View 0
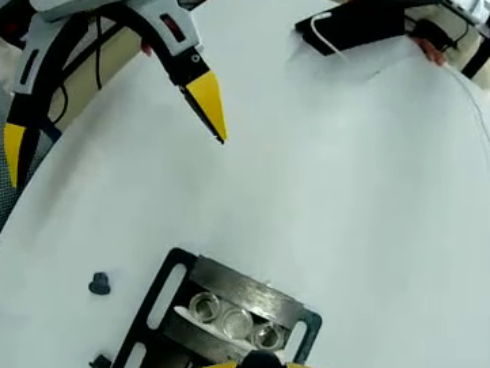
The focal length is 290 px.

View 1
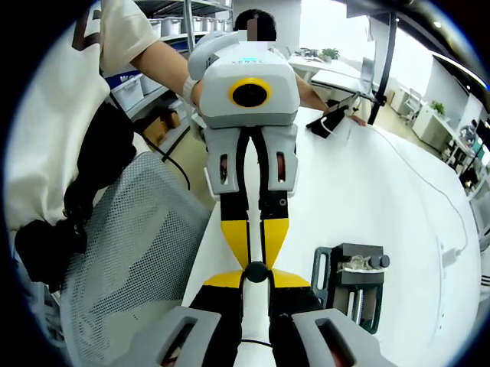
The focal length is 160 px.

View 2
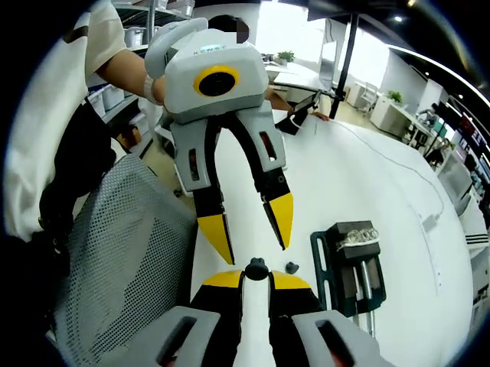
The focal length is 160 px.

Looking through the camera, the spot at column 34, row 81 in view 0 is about 0.150 meters away.
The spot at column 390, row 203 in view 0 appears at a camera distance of 0.267 meters.
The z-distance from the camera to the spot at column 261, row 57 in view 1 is 0.076 meters.
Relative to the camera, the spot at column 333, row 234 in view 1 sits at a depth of 0.248 meters.
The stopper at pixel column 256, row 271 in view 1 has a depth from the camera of 0.118 meters.
